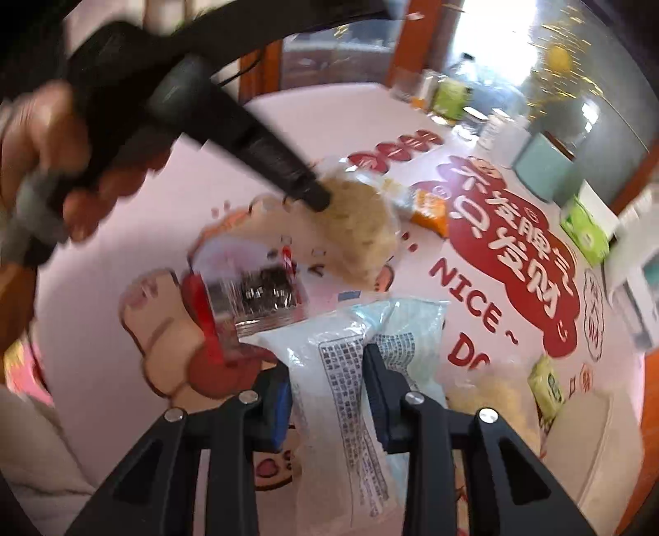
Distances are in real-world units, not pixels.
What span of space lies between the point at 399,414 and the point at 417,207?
219 millimetres

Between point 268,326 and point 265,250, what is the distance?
0.069 m

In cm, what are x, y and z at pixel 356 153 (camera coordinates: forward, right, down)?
(30.9, 3.5, -17.7)

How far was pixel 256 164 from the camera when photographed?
7.6cm

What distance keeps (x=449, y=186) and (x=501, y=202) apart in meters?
0.108

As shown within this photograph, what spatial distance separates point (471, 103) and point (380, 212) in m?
0.513

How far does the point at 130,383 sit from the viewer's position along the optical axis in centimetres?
13.9

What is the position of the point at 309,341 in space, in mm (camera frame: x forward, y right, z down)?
(110, -10, 26)

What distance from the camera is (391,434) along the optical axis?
0.065 meters

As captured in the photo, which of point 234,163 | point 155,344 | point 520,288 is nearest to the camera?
point 155,344

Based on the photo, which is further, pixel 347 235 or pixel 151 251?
pixel 151 251

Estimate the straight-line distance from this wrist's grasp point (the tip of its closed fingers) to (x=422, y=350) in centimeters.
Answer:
5.1

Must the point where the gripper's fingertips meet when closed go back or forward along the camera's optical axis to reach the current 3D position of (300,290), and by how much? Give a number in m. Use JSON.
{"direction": "forward", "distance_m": 0.069}

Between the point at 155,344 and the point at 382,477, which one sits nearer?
the point at 382,477

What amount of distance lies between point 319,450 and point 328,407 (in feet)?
0.076

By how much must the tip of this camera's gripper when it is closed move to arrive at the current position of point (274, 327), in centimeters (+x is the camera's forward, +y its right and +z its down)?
(5.0, -4.2, -0.5)

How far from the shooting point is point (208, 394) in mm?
150

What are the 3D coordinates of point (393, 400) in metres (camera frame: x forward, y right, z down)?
(0.078, 0.022, 0.040)

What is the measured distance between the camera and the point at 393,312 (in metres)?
0.132

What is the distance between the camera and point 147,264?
19.0cm

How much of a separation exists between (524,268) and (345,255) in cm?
24.7

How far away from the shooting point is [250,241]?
0.708 ft

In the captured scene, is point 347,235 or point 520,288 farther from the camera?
point 520,288

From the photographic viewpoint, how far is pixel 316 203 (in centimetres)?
16.2

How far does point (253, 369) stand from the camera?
0.164 m

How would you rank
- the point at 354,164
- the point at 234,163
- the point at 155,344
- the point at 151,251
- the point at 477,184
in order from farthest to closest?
the point at 477,184
the point at 354,164
the point at 234,163
the point at 151,251
the point at 155,344

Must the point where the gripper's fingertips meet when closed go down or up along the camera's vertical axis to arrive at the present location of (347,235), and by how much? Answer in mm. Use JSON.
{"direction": "up", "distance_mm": 71}
